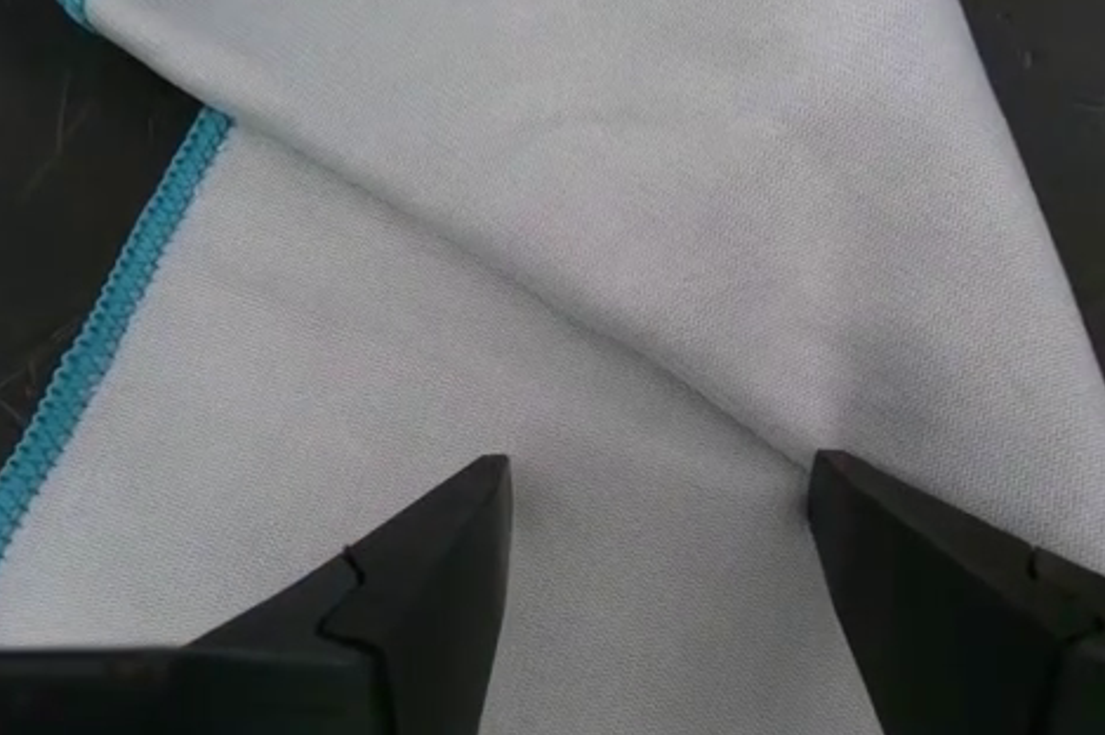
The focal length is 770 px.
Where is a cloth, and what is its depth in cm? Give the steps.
Pixel: (599, 224)
Endpoints: (76, 352), (1089, 352)
Span in the image = 1089 − 76 = 1013 px
True span ≈ 15.7 cm
Depth = focal length × true span ÷ span in the image = 770 × 15.7 ÷ 1013 = 11.9 cm
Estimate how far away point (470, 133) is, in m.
0.124
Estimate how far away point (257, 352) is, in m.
0.123
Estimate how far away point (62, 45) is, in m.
0.138
